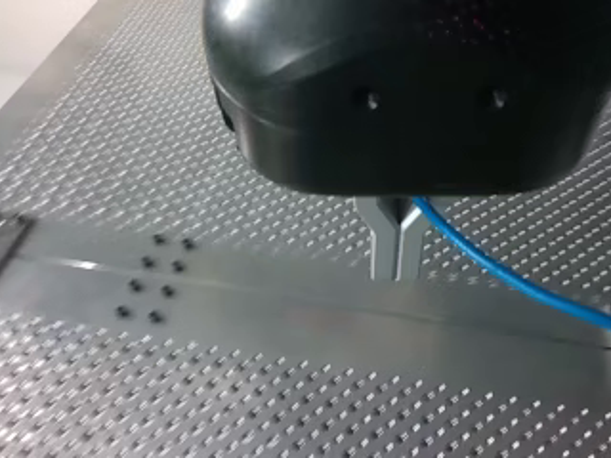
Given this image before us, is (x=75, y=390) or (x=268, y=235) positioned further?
(x=268, y=235)

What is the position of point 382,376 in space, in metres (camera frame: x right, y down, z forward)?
(0.066, 0.127, 0.491)

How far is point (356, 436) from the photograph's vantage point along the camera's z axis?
0.456 metres

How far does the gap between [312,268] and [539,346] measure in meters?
0.225

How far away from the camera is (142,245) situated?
0.591m

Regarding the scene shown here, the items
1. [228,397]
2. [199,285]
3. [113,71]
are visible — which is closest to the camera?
[228,397]

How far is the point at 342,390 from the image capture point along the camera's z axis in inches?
19.00

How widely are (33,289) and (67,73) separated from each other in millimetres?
358

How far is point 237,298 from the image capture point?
0.546 m

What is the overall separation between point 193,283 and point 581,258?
392 millimetres

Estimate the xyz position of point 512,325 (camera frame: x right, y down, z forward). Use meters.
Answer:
(0.193, 0.090, 0.526)

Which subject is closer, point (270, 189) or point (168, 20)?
point (270, 189)

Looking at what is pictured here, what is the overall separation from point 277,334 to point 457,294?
6.96 inches

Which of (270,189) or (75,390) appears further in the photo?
(270,189)

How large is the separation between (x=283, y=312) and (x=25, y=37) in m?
1.691

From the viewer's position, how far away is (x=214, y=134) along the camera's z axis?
712 mm

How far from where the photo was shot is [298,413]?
469 mm

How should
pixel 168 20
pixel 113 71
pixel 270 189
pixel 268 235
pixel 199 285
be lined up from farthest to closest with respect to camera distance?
pixel 168 20 → pixel 113 71 → pixel 270 189 → pixel 268 235 → pixel 199 285

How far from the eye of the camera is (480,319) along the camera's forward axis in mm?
530

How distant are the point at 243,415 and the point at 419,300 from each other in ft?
0.636

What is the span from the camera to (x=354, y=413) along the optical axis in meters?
0.468

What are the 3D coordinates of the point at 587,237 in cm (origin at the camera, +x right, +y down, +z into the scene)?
(30.1, 0.9, 60.1)

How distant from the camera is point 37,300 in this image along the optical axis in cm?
54.4
